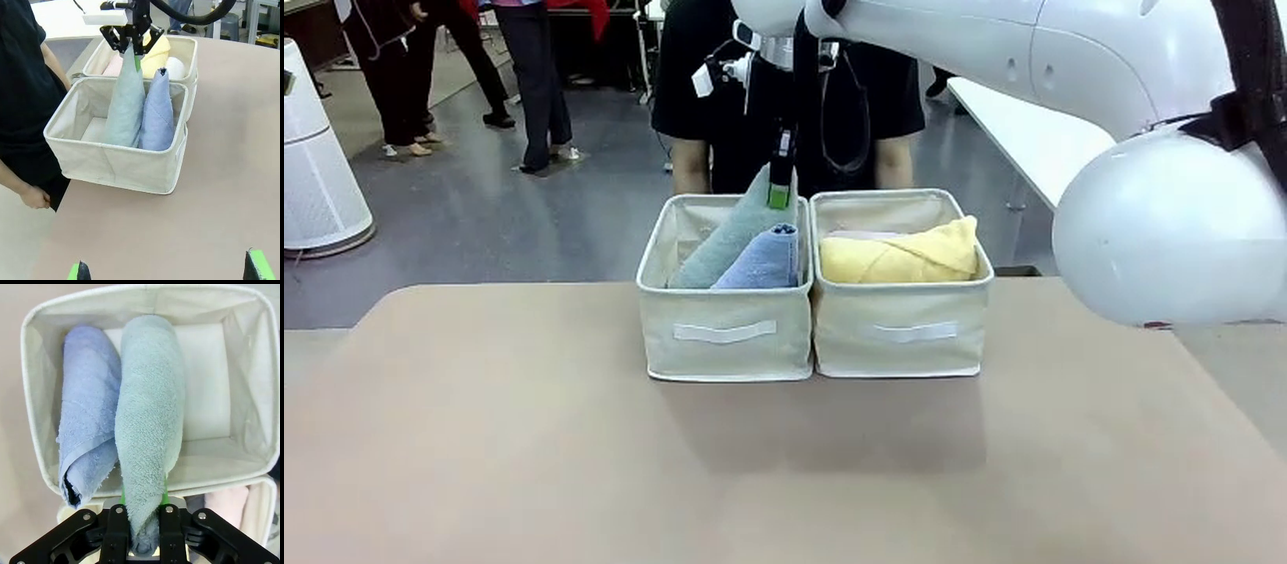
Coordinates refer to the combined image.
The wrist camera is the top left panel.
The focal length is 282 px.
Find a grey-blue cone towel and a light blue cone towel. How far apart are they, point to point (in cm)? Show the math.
Grey-blue cone towel: at (158, 110), depth ≈ 58.0 cm
Light blue cone towel: at (125, 106), depth ≈ 58.4 cm
Offset across the image ≈ 7.0 cm
Depth offset = 58.4 - 58.0 = 0.4 cm
Straight-line distance = sqrt(offset across the image^2 + depth offset^2) = sqrt(7.0^2 + 0.4^2) = 7.0 cm
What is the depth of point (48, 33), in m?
1.197
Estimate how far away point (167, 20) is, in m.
3.003
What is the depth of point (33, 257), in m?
1.507
